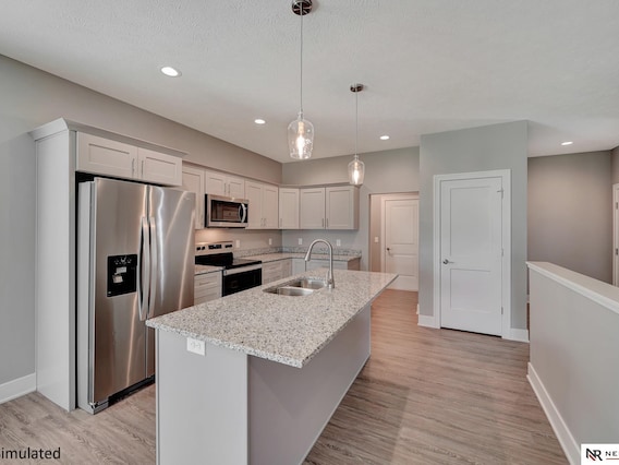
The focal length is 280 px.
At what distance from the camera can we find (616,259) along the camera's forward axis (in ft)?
14.7

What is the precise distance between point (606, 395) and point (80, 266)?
3401 mm

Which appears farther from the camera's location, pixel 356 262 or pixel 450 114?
pixel 356 262

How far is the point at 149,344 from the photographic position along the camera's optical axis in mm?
2473

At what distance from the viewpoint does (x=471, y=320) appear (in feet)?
12.3

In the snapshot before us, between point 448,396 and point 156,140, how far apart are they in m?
4.08

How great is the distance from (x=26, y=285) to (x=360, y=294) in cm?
279

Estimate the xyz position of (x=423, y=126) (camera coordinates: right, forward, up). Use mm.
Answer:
(1520, 3653, 1412)

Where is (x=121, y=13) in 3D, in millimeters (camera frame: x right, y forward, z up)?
(-1190, 1772, 1387)

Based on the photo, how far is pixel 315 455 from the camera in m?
1.72

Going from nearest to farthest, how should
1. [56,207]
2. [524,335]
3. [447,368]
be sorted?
[56,207], [447,368], [524,335]

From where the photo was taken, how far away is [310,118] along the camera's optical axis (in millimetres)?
3463

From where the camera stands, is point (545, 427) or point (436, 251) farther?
point (436, 251)

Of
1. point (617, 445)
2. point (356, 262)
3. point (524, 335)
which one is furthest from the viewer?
point (356, 262)

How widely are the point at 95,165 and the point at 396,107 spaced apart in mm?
2968

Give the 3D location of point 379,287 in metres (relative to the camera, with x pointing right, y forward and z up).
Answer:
(0.57, 2.23, -0.45)

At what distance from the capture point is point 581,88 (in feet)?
8.61

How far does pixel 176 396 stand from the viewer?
1.44m

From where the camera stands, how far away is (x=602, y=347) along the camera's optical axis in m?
1.41

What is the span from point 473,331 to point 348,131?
128 inches

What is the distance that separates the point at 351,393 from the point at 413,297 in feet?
12.1

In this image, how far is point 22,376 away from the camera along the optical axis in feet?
7.74
